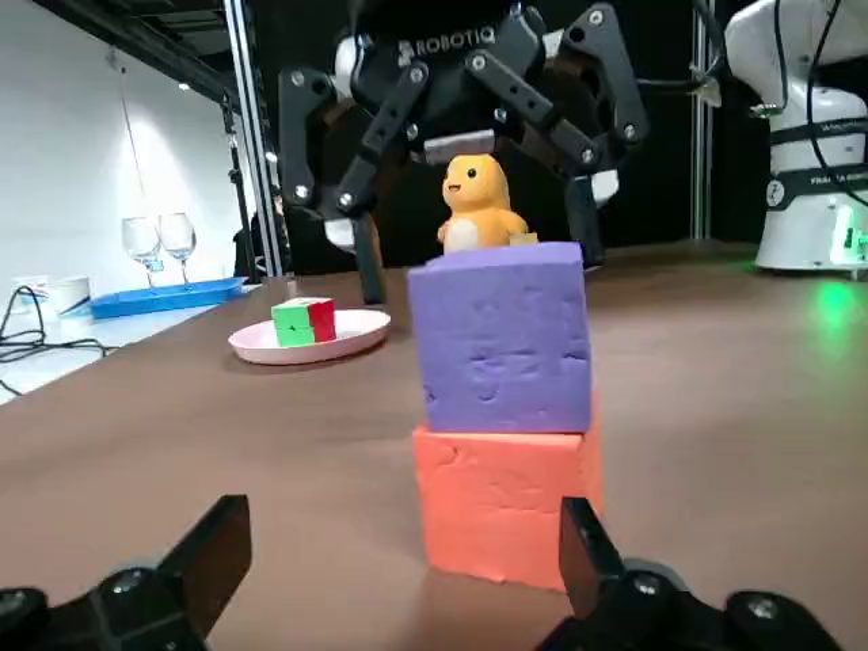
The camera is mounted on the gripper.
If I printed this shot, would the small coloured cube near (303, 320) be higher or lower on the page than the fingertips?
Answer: higher
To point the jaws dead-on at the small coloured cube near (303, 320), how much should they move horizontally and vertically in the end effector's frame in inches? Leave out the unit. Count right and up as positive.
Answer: [-5.5, 0.5]
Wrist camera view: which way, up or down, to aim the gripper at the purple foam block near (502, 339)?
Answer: up
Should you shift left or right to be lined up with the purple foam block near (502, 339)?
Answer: right
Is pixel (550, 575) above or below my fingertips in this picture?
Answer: below
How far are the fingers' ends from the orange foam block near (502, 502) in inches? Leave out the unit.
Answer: 2.1
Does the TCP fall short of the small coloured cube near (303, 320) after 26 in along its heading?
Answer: no
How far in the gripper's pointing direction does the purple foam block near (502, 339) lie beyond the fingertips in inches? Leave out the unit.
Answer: 1.4
